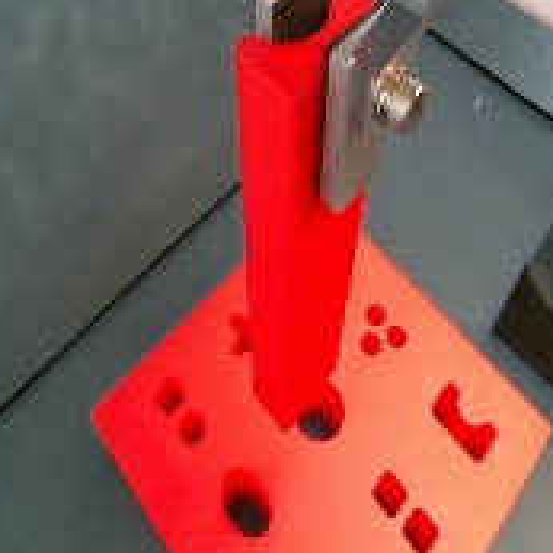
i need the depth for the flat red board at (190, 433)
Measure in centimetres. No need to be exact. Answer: Depth: 36 cm.
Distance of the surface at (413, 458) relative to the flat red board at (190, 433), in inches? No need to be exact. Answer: Approximately 6 in.
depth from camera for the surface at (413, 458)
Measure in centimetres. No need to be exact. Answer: It's about 34 cm away.
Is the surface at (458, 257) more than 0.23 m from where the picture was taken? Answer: Yes.
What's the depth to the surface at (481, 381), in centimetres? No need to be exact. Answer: It's roughly 36 cm from the lens.
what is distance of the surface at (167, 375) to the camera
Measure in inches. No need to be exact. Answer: The camera is 14 in from the surface at (167, 375).
